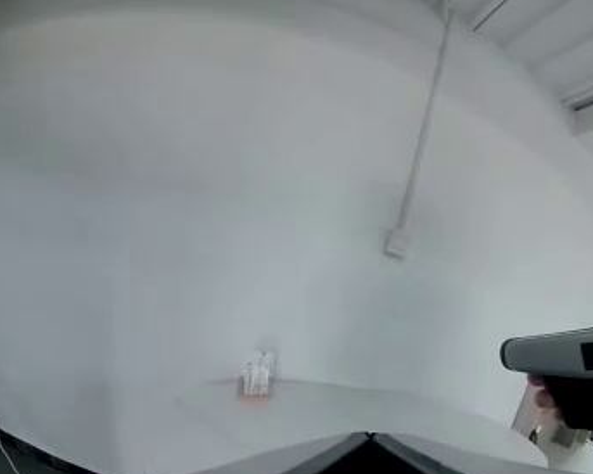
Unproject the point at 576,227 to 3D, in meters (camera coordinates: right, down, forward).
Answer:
(1.543, -0.166, 0.963)

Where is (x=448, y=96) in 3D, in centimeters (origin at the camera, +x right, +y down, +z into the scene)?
(61.0, -65.8, 99.5)

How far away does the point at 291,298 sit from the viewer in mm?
896

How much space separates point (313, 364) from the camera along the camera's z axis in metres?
0.87

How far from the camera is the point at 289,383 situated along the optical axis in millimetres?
823

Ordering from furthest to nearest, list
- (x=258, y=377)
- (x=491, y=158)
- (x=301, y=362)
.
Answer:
(x=491, y=158)
(x=301, y=362)
(x=258, y=377)

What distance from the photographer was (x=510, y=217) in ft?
3.11

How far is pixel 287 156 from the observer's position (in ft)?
3.10

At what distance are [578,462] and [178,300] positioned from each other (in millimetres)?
2408

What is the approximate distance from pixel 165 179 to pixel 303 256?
1.800 ft

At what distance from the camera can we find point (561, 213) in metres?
0.96

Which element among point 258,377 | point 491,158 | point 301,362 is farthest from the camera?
point 491,158

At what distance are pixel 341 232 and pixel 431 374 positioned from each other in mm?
692

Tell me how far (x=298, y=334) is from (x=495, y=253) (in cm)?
91.3

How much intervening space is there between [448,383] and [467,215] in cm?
74.4

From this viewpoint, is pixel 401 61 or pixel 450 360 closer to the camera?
pixel 450 360

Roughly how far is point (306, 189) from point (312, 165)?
8.9 centimetres

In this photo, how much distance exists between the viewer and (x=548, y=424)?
809mm

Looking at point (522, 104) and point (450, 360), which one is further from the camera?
point (522, 104)

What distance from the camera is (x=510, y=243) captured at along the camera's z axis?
93.5 cm

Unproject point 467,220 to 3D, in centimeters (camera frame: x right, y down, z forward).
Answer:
(69.2, -10.0, 94.0)

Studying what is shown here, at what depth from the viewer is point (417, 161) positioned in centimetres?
95.7
